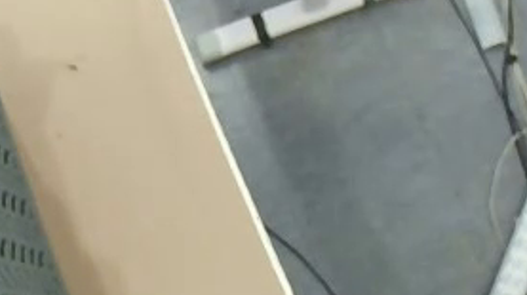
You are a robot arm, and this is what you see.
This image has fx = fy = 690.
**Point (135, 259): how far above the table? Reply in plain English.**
Its height is 0 mm.

